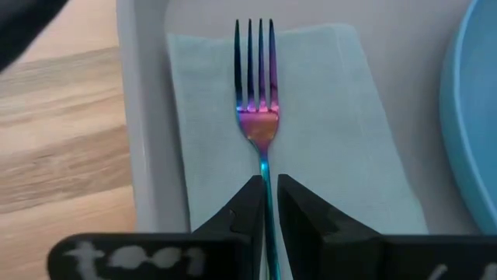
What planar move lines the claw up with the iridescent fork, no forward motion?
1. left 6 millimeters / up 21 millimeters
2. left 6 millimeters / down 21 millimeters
1
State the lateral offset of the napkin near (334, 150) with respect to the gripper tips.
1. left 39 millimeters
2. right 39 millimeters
2
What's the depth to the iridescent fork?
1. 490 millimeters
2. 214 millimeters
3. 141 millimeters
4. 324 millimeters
3
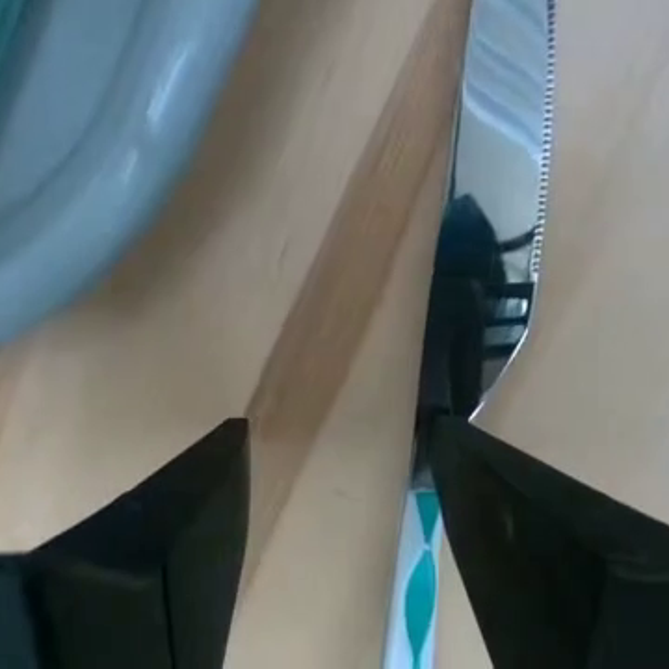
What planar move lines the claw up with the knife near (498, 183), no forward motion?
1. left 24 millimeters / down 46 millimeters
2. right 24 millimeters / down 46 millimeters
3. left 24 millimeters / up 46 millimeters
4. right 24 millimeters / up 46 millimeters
4
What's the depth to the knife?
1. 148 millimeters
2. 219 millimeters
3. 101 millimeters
3
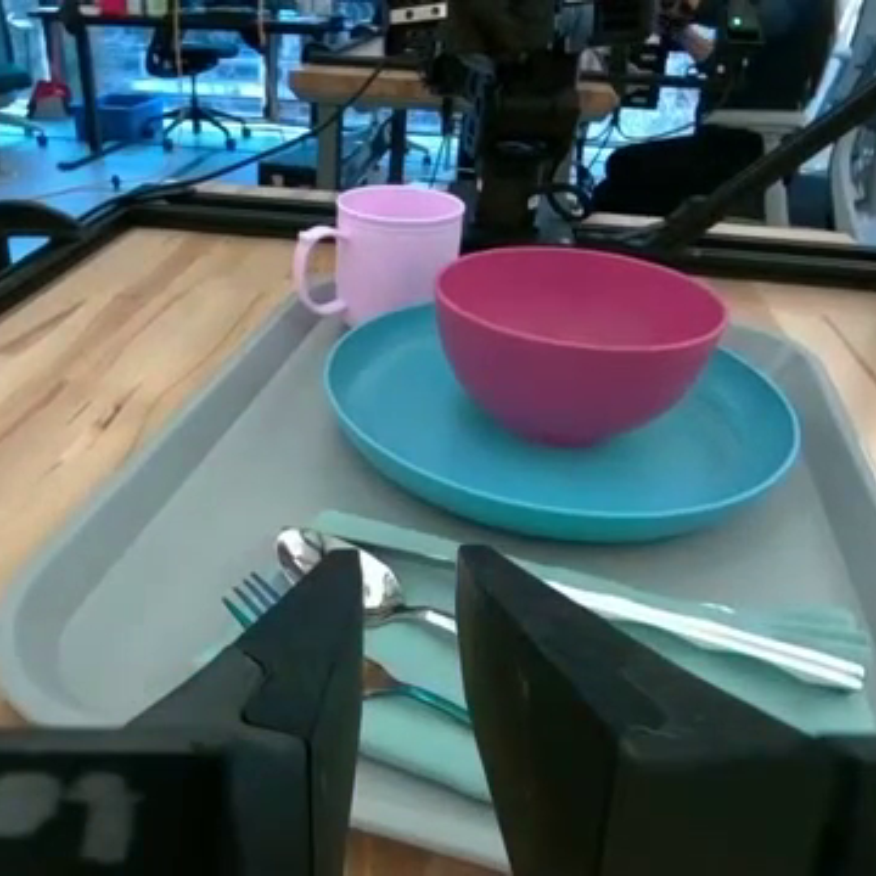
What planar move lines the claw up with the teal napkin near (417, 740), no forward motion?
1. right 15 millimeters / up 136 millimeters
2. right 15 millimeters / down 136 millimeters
2
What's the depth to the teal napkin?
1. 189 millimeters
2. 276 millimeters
2
